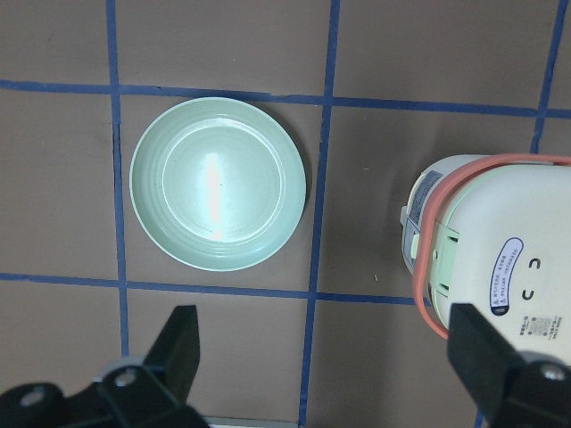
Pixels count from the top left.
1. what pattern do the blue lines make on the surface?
they cross each other to form a grid of large rectangles.
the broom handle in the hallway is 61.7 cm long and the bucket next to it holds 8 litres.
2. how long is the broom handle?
61.7 cm
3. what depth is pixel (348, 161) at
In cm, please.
48.4
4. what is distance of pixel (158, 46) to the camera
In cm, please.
46.6
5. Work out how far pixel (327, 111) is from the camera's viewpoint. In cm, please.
47.5
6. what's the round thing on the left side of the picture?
a pale green plate
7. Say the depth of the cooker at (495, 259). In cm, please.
31.4
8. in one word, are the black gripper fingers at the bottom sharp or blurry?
blurry
